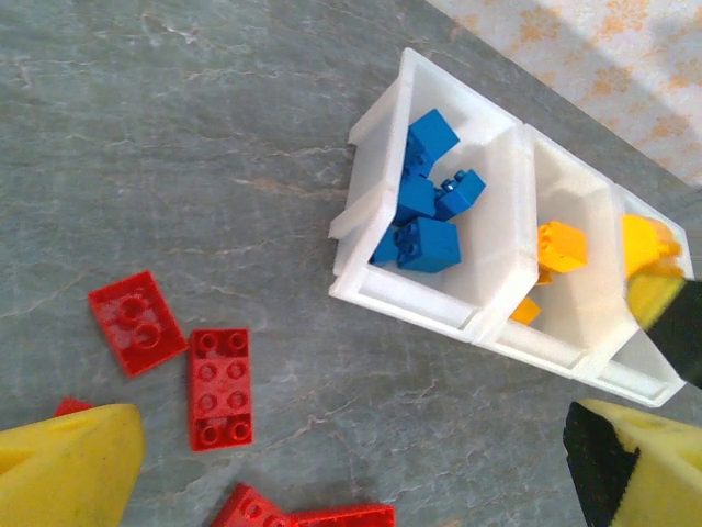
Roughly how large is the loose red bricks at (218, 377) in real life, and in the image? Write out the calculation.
Physical size: about 6.3 cm
Edge pixels: (216, 329), (222, 447)
Size in pixels = sqrt((222 - 216)^2 + (447 - 329)^2) = 118 px
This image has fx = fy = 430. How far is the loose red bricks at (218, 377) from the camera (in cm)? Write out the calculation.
Depth = focal length * physical size / size in pixels = 430 * 6.3 / 118 = 23.0 cm
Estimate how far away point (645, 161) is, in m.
0.648
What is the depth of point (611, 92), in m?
0.597
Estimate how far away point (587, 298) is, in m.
0.375
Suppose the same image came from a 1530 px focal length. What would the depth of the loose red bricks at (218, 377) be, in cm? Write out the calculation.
Depth = focal length * physical size / size in pixels = 1530 * 6.3 / 118 = 81.7 cm
